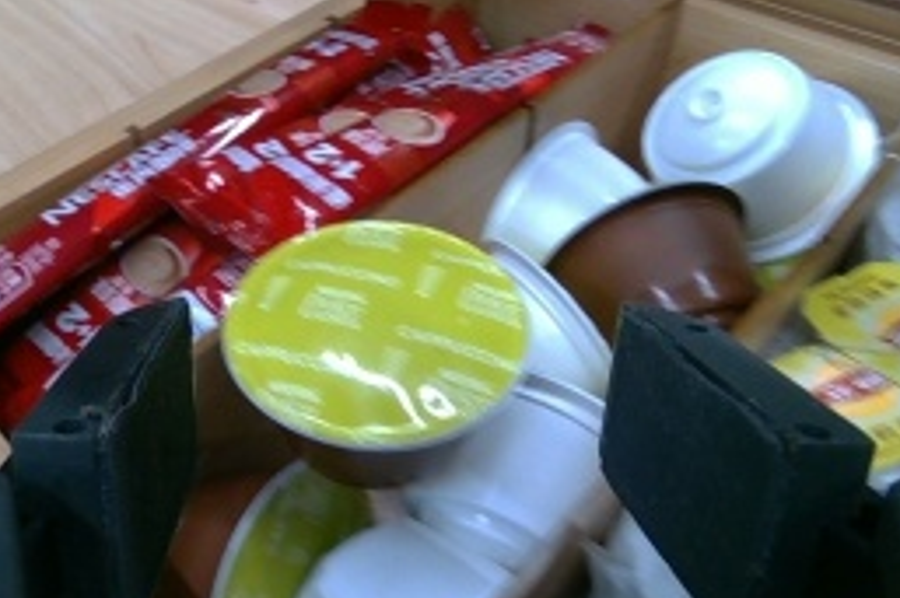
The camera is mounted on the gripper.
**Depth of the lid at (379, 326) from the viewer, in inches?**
5 in

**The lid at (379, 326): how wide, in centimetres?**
5 cm

